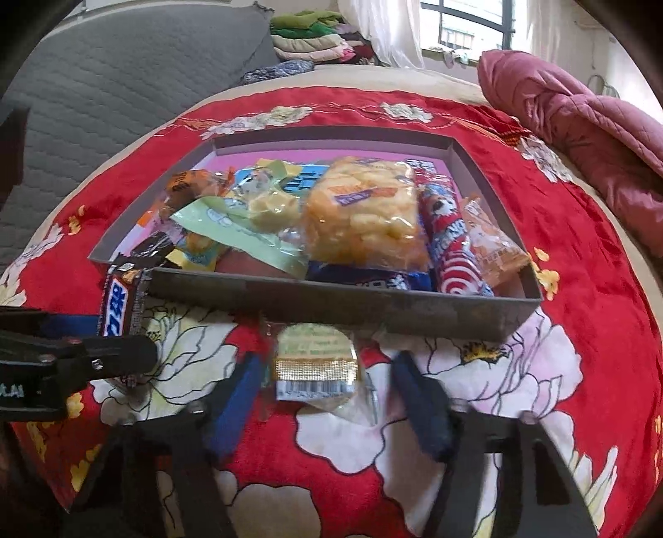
The camera is separated from the box seen at (x=373, y=304) by 0.108 m.
In terms of distance to the camera, between the red-and-white pack seen at (x=452, y=248) and the puffed-corn pack seen at (x=365, y=211) the larger belongs to the red-and-white pack.
Of the two, the spot at (x=347, y=270) and the spot at (x=304, y=93), the one nearest the camera is the spot at (x=347, y=270).
distance from the red-and-white pack seen at (x=452, y=248) to the box seen at (x=373, y=304) is roughly 0.053 m
From the lens, the spot at (x=274, y=279) is about 0.106 m away.
The distance of the spot at (x=274, y=279) from the puffed-corn pack seen at (x=365, y=211) is about 0.047 m.
The spot at (x=385, y=82) sits 0.638 m from the camera.
